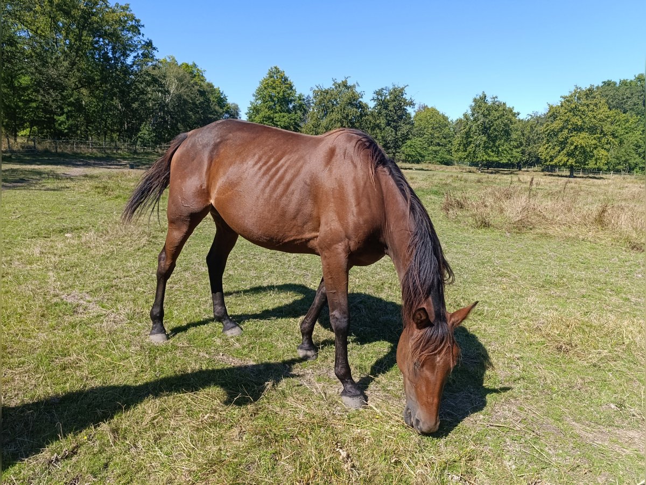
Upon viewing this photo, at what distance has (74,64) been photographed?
103 feet

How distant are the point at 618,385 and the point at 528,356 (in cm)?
84

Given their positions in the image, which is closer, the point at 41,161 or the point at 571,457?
the point at 571,457

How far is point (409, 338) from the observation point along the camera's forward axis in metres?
2.87

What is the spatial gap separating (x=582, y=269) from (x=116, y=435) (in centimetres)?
858

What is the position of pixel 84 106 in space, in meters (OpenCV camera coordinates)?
(-22.32, -12.74, 33.59)

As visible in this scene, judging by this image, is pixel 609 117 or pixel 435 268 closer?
pixel 435 268

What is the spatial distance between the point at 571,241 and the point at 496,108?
43.6 meters

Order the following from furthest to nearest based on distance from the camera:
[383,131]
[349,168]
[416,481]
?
[383,131] > [349,168] > [416,481]

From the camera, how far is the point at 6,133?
31219 millimetres

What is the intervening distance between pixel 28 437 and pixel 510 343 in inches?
194

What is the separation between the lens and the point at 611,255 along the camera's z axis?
28.3 feet

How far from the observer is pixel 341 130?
382 centimetres

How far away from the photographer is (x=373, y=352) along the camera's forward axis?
4.29 meters

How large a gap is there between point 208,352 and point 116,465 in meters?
1.58

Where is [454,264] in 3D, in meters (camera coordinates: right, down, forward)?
(2.77, 0.47, 7.59)

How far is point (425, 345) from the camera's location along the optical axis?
2.74 meters

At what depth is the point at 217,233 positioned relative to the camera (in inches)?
196

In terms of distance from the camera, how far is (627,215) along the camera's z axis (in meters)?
10.6

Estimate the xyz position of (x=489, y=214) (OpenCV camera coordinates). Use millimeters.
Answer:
(5522, -940, 11922)

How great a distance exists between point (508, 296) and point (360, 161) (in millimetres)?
4128

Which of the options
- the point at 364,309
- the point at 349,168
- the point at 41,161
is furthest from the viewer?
the point at 41,161
